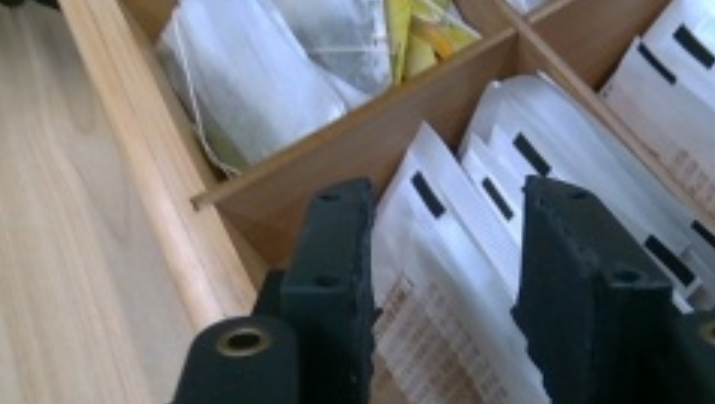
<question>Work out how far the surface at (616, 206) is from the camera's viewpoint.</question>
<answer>11.2 centimetres</answer>
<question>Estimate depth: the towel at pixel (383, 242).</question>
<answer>I can't spot any towel.</answer>
